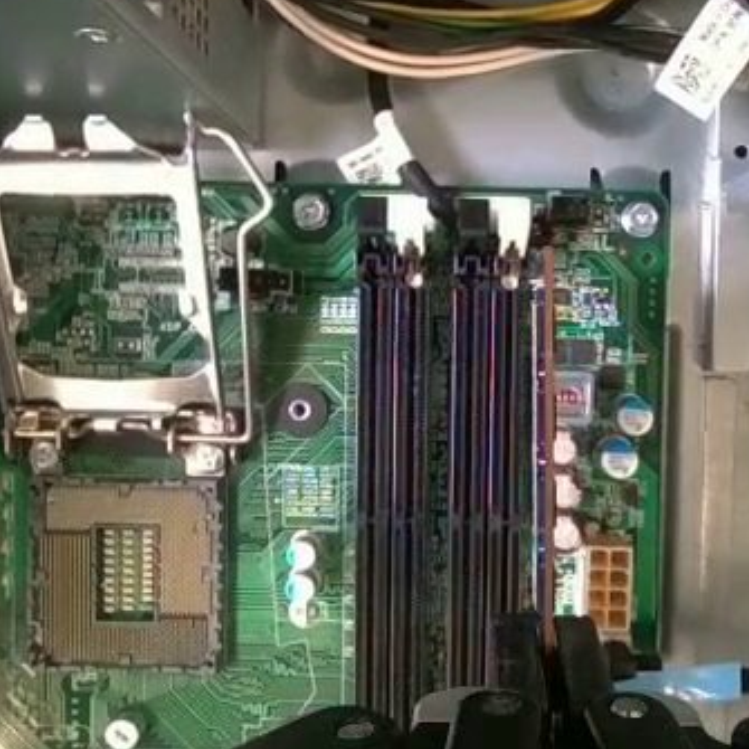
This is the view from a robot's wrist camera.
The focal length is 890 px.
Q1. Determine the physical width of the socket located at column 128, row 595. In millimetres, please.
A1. 41 millimetres

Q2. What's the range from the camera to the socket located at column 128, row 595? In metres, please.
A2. 0.195 metres

